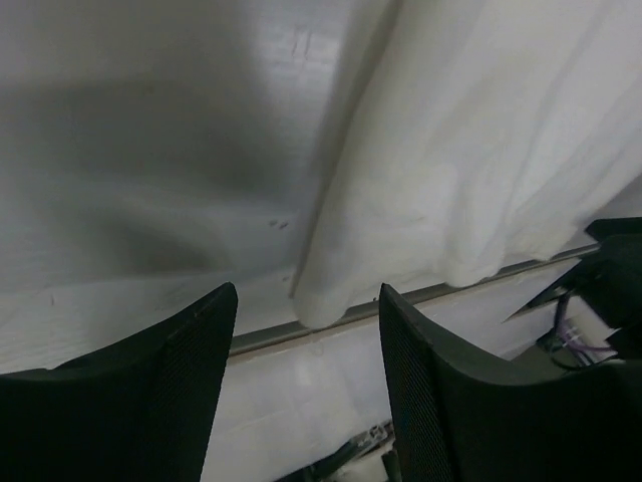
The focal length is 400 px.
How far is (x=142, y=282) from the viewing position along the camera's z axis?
0.138m

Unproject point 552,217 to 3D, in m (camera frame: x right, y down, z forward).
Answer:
(0.157, -0.019, 0.266)

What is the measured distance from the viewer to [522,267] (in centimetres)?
33.6

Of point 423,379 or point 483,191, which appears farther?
point 483,191

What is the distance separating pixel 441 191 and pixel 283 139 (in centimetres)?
8.9

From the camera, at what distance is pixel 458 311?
328mm

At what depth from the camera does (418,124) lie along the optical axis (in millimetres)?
137

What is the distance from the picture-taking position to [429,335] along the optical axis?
9.4cm

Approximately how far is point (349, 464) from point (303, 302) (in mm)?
732

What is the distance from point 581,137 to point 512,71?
0.307 ft

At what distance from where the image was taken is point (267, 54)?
0.095m

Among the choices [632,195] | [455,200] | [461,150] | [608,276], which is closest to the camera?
[461,150]

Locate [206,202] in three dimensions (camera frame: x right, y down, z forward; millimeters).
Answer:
(-36, -13, 122)

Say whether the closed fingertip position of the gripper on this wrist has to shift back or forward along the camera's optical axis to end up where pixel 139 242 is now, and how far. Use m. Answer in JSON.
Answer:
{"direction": "back", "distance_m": 0.026}

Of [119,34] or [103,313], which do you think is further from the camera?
[103,313]

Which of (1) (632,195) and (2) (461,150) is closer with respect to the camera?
(2) (461,150)

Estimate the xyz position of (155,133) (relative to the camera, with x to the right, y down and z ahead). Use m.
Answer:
(-0.041, -0.028, 0.098)

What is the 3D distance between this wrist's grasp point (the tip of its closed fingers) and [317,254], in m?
0.025

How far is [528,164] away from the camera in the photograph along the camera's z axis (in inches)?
7.64

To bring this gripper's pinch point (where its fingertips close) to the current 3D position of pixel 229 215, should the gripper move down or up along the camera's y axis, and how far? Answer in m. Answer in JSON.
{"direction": "up", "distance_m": 0.026}

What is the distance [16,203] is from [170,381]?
0.059 metres

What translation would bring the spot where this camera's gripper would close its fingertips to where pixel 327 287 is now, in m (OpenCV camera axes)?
(0.009, 0.004, 0.041)

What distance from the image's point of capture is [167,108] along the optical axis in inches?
3.71

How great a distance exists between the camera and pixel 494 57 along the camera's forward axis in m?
0.129

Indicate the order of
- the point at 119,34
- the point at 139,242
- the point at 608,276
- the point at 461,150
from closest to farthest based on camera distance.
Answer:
1. the point at 119,34
2. the point at 139,242
3. the point at 461,150
4. the point at 608,276

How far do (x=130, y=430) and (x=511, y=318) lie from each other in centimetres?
49.6

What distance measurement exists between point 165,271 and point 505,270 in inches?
10.94
